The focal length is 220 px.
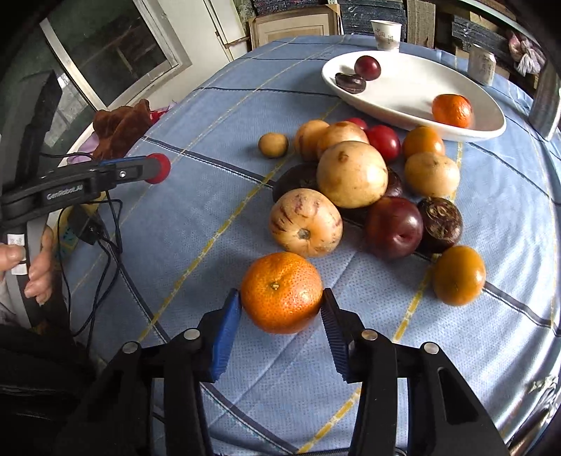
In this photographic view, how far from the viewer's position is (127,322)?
0.163 metres

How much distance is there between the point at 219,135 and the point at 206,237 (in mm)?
154

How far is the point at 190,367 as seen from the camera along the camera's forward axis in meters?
0.059

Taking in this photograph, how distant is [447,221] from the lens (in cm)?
11.1

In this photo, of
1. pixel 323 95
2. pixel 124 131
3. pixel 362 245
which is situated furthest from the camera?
pixel 124 131

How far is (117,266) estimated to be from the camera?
199mm

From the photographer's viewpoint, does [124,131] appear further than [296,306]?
Yes

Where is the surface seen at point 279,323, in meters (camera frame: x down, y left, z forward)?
(0.043, 0.001, 0.104)

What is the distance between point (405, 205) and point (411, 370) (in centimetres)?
9.0

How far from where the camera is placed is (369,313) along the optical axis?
0.123 meters

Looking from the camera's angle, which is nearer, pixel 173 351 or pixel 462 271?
pixel 173 351

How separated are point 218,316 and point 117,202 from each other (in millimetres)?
297

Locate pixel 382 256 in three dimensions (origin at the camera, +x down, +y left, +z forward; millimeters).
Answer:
(11, -62, 124)

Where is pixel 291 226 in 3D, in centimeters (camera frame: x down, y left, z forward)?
(-0.7, -0.5, 12.6)

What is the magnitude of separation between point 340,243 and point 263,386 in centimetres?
11.1

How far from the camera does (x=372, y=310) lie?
12.3 cm

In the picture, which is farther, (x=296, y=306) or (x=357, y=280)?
(x=357, y=280)

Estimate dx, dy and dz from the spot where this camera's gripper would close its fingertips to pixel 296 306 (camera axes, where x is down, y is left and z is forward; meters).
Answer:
(-0.003, -0.006, -0.026)

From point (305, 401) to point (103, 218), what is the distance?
0.361m

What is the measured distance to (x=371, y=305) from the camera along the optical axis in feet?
0.409

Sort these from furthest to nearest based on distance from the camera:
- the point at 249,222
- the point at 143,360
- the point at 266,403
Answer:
the point at 249,222 > the point at 266,403 > the point at 143,360

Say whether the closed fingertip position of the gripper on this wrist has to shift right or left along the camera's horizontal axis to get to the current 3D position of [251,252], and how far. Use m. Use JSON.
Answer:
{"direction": "left", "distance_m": 0.024}

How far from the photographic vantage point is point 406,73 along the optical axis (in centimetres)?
22.6

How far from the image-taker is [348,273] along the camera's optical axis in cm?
13.8

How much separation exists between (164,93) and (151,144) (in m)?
0.985

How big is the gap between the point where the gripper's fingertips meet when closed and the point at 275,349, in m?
0.035

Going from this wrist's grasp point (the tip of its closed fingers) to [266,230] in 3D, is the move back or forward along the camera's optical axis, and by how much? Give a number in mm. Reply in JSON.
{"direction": "forward", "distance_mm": 40}
